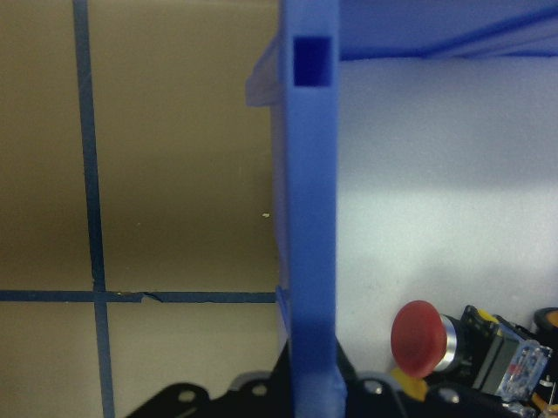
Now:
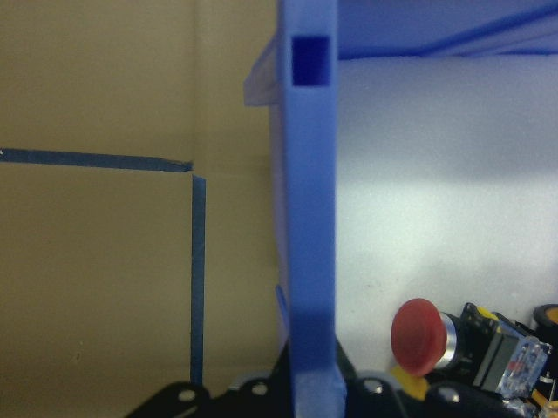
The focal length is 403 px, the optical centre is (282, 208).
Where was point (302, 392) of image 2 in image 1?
moved
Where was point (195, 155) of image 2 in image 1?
out of view
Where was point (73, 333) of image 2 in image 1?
out of view
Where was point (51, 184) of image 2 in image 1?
out of view
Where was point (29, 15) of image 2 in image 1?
out of view
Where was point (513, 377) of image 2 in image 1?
moved
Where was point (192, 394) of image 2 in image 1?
on the gripper
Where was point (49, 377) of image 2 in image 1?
out of view
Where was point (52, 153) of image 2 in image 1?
out of view
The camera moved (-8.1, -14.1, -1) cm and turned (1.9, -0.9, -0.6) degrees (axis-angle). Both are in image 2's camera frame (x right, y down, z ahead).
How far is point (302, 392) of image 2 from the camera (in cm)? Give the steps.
Same point in image 1: it moved, so can't triangulate
Estimated depth ~ 10.5 cm
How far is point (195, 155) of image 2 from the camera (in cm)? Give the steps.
Same point in image 1: out of view, so can't triangulate
Estimated depth ~ 30.1 cm
